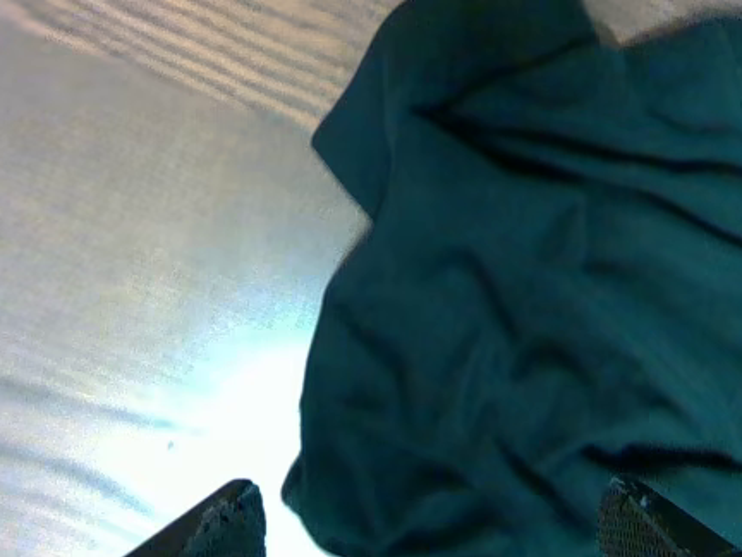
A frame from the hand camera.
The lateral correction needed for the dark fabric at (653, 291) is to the right.
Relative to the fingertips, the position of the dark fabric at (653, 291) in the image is higher.
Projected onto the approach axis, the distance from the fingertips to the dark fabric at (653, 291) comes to 0.234 m.
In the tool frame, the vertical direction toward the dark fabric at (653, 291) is down.
